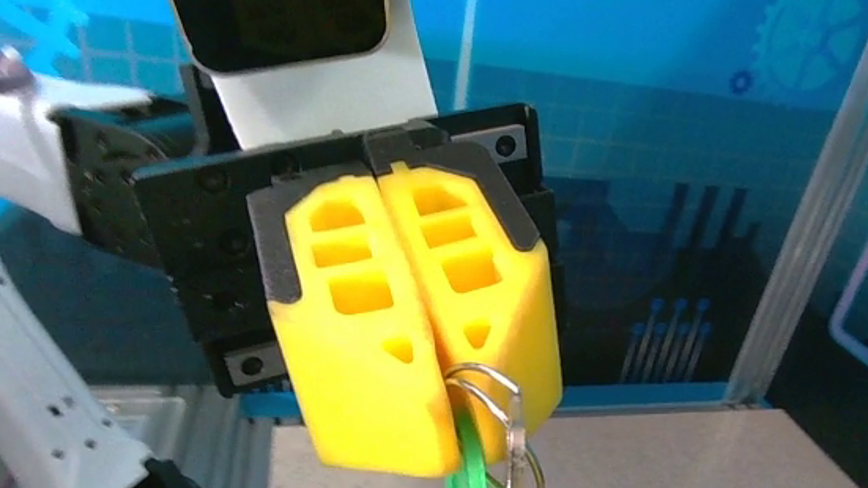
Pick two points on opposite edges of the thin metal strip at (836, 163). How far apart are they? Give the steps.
Real size ≈ 5.9 cm
Endpoints: (819, 156), (862, 175)
Size in the image = sqrt((862 - 819)^2 + (175 - 156)^2) = 47 px
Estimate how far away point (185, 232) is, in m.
0.14
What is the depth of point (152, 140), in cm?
23.4
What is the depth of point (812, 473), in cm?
78.4
